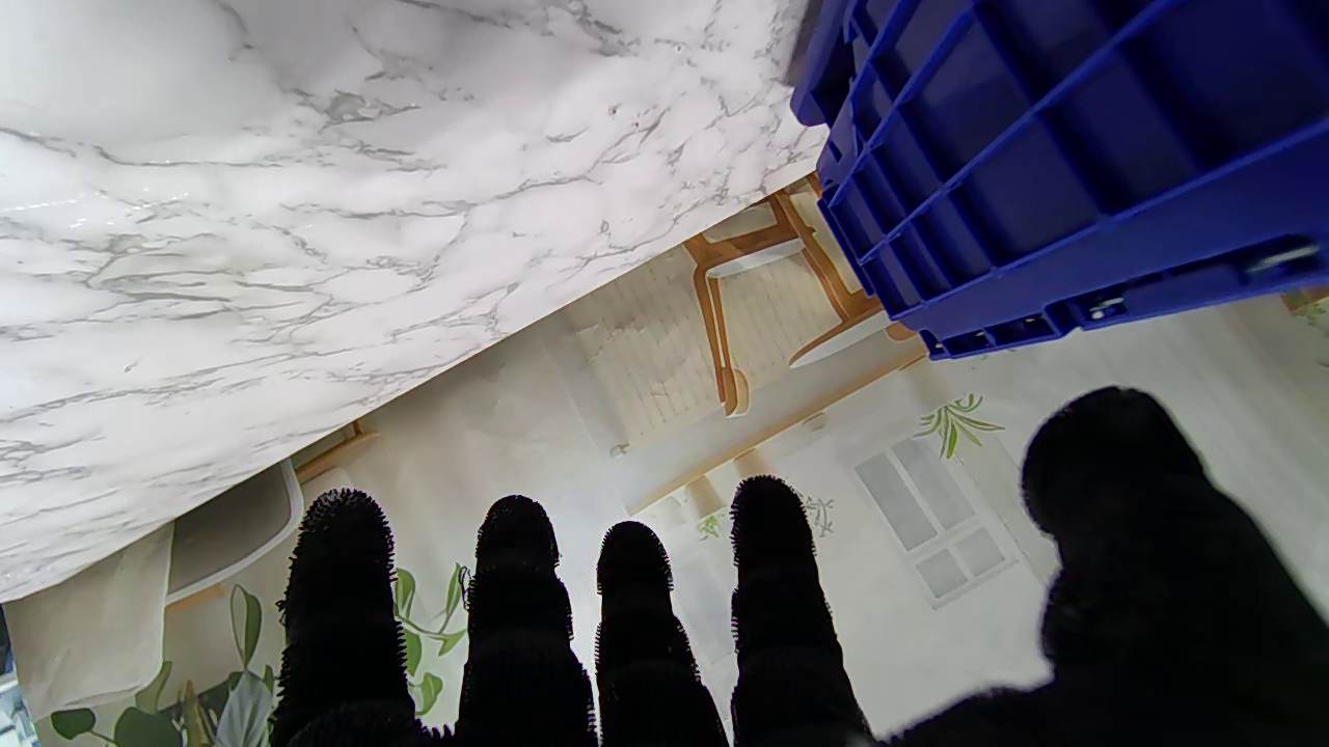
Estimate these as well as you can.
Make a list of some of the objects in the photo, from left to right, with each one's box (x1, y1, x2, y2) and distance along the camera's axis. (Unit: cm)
- wooden chair: [684, 190, 913, 417], 63.1 cm
- blue plastic crate: [793, 0, 1329, 358], 14.0 cm

